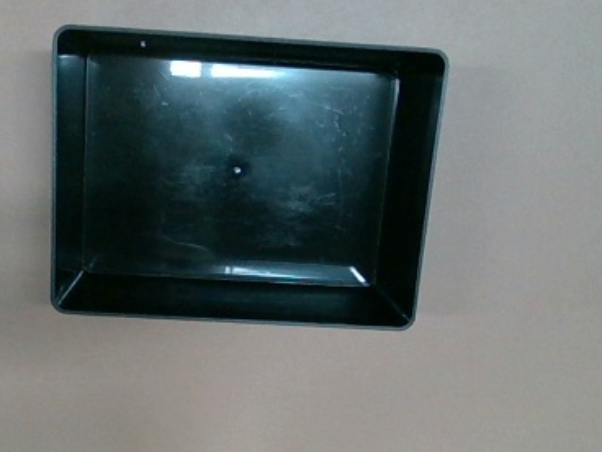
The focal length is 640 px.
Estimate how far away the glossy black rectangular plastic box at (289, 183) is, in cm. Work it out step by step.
True size ≈ 33.5 cm
Endpoints: (53, 168), (429, 192)
Size in pixels = √((429 - 53)² + (192 - 168)²) = 377 px
Distance = focal length × true size / size in pixels = 640 × 33.5 / 377 = 56.9 cm
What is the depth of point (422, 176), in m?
0.561
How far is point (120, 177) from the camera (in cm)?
64.2
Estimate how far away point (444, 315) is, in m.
0.676
